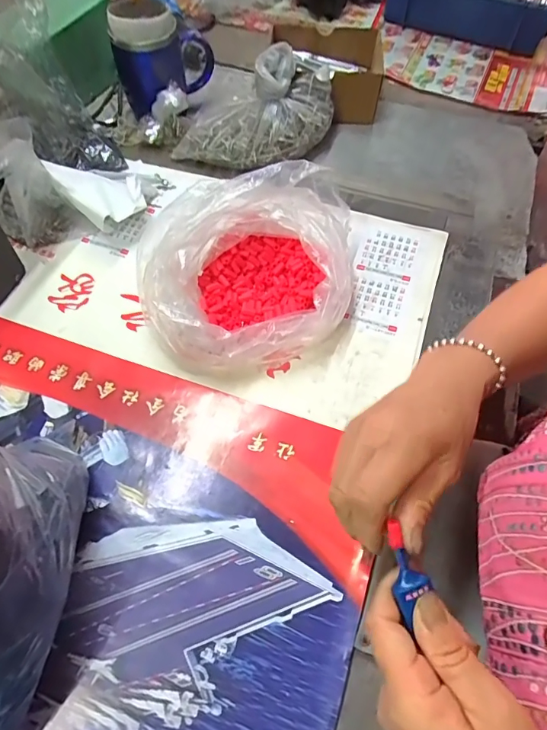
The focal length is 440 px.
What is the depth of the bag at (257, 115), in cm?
56.4
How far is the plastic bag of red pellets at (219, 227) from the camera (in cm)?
45.5
